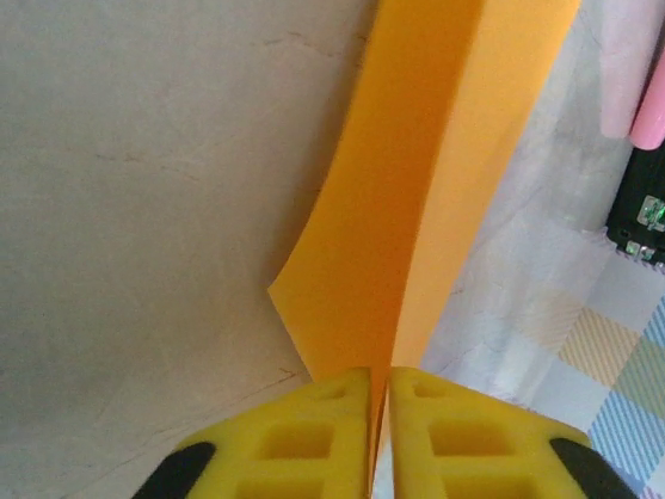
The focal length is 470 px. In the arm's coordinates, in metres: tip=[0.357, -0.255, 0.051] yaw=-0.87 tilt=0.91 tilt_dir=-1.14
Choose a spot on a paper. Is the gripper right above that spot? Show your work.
Paper: at (391, 182)
Going straight down, the gripper lands at: (329, 355)
Offset right in the picture ≈ 0.019 m
Offset up in the picture ≈ 0.035 m
Picture right, in the arm's axes = (cos(yaw), sin(yaw)) = (cos(-0.87), sin(-0.87)) = (0.645, -0.764)
Picture up, in the arm's axes = (-sin(yaw), cos(yaw)) = (0.764, 0.645)
Move = offset right * picture right + offset up * picture up = 0.019 * (0.645, -0.764) + 0.035 * (0.764, 0.645) = (0.039, 0.008) m
Target = tip + move = (0.357, -0.255) + (0.039, 0.008) = (0.396, -0.247) m
Length of the move = sqrt(0.039^2 + 0.008^2) = 0.040 m
Lined up (within 0.02 m)? 0.040 >= 0.02, so no
